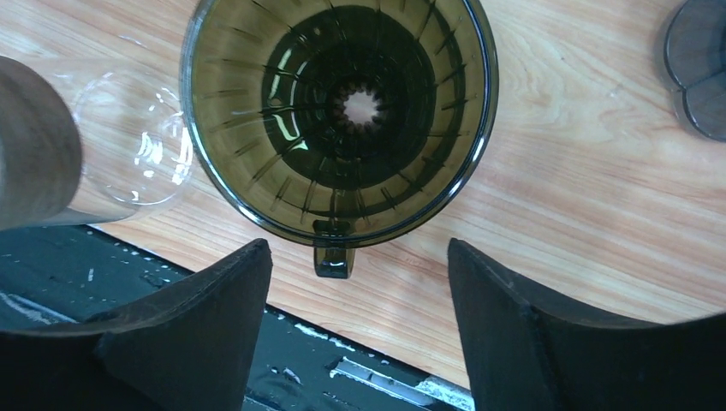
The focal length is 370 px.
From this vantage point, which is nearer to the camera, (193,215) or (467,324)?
(467,324)

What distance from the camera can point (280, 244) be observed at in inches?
8.70

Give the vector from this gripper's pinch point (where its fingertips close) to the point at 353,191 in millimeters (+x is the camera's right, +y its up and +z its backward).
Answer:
(3, 23, -7)

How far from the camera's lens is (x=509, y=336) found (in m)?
0.086

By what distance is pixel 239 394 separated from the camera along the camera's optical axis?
11.2cm

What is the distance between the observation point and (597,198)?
0.643ft

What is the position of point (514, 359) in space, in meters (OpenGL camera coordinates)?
(0.035, -0.035, -0.083)

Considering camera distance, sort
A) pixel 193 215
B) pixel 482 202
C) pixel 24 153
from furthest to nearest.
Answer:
pixel 193 215, pixel 482 202, pixel 24 153

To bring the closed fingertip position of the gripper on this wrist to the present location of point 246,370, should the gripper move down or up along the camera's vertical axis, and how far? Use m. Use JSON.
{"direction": "down", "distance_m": 0.036}

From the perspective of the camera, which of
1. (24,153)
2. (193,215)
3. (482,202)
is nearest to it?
(24,153)

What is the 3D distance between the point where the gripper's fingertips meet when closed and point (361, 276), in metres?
0.075

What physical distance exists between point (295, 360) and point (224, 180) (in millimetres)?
149

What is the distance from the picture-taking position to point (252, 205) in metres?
0.133

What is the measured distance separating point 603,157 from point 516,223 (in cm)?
5.5

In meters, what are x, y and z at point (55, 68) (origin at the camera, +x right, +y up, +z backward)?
(-0.179, 0.079, -0.214)

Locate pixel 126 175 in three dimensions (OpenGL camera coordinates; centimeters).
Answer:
(-14.1, 1.7, -22.1)

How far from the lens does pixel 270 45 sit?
0.478ft

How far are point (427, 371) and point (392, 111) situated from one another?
0.158 m

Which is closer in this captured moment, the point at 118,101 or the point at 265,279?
the point at 265,279

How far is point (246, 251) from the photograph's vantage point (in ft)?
0.411

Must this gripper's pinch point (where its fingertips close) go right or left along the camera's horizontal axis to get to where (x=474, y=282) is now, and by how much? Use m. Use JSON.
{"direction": "right", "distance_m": 0.041}

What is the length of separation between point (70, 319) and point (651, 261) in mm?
356

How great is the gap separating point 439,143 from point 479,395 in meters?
0.086

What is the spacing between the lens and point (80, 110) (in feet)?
0.711

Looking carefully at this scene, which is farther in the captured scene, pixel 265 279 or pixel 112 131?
pixel 112 131

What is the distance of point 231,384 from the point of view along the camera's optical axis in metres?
0.105

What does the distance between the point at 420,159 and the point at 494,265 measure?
54 millimetres
